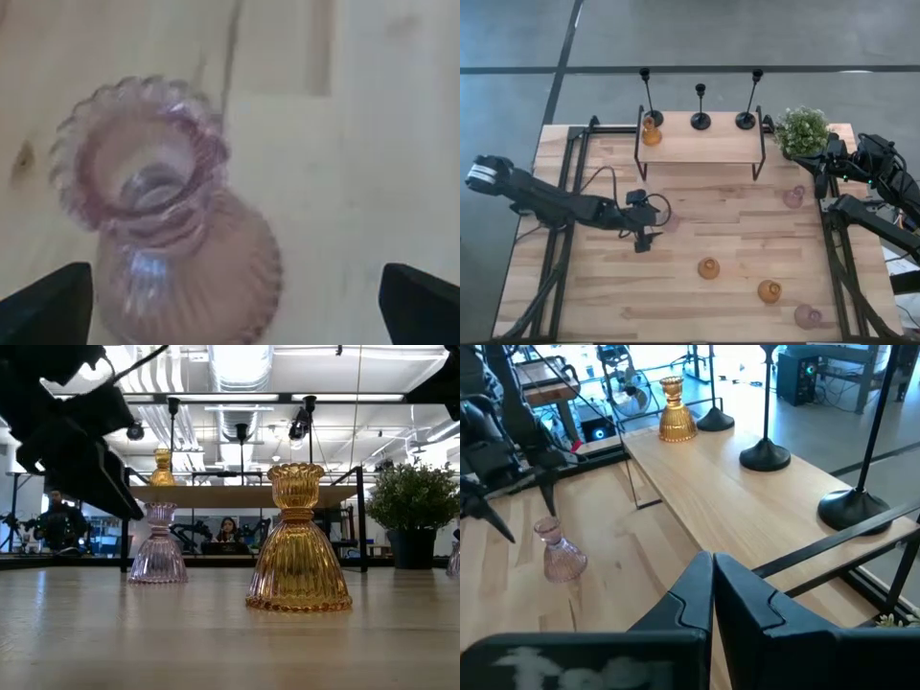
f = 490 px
How far away from the viewer does point column 269, row 116 sit (centimeters)?

About 20.9cm.

How far away from the viewer does point column 445, row 65 sit (centimeters)?

About 21.7cm.

How far away from the viewer does point column 444, row 332 sit (centimeters)?

About 8.5cm.

